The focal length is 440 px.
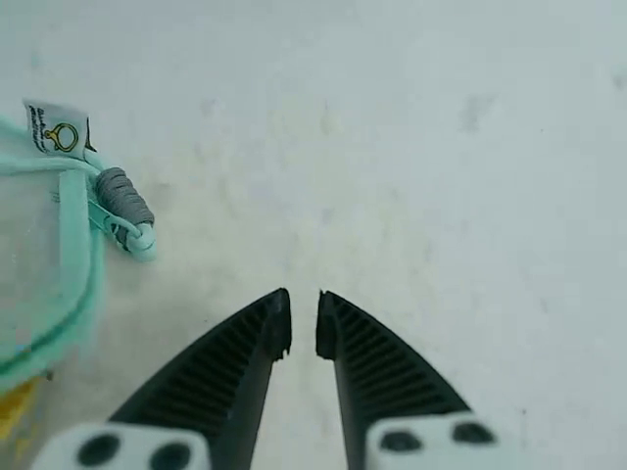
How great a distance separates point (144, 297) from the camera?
20.5 centimetres

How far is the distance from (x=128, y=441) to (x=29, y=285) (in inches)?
5.75

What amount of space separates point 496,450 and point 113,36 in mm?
305

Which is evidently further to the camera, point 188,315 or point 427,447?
point 188,315

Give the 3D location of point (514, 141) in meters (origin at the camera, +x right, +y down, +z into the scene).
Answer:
(0.120, -0.059, 0.277)

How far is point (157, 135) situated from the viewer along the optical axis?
24.7cm

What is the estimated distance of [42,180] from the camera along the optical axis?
207 millimetres

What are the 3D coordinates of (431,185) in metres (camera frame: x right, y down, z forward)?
(0.063, -0.029, 0.255)

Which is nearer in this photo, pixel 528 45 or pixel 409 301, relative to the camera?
pixel 409 301

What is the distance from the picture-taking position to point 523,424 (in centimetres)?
20.3

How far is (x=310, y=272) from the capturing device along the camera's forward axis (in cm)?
22.2

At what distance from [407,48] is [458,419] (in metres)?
0.279

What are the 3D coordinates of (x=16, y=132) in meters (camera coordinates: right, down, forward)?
(-0.159, -0.053, 0.229)

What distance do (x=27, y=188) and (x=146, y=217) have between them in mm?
59

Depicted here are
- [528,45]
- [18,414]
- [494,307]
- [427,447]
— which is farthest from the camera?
[528,45]

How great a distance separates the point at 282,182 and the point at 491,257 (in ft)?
0.395

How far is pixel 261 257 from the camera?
22.2cm

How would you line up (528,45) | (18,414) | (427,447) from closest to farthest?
1. (427,447)
2. (18,414)
3. (528,45)

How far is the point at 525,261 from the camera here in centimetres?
24.1

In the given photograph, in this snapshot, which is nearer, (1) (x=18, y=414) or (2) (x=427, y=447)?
(2) (x=427, y=447)

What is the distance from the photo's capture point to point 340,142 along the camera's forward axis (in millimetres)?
260

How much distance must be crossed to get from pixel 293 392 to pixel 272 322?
0.285ft

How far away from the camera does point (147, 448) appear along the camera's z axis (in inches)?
2.79
